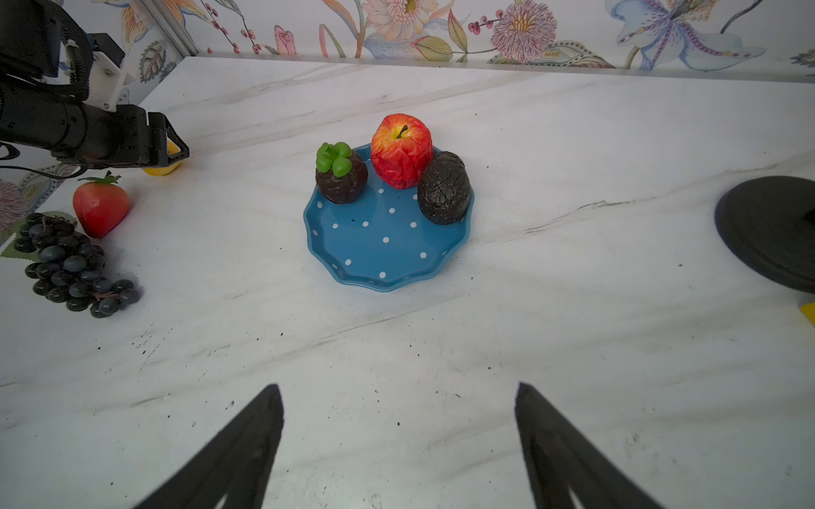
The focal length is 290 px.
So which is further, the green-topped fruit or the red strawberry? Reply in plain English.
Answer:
The red strawberry lies farther out.
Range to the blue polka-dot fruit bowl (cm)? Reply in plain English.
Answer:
The depth is 32.1 cm.
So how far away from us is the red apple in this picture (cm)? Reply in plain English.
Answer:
The camera is 30.2 cm from the red apple.
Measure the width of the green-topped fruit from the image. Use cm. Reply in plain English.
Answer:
5.8 cm
